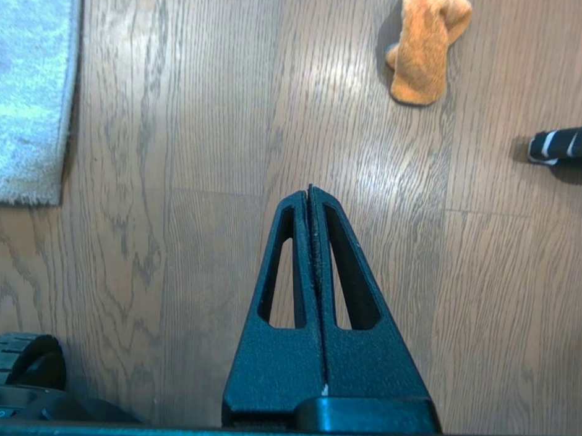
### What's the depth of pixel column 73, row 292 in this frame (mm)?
542 mm

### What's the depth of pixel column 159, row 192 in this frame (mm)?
538 mm

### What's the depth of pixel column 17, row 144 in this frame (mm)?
499 mm

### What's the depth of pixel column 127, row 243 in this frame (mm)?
540 mm

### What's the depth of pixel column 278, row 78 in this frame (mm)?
535 mm

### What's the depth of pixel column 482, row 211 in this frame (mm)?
557 mm

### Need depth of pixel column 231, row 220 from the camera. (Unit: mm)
544 mm

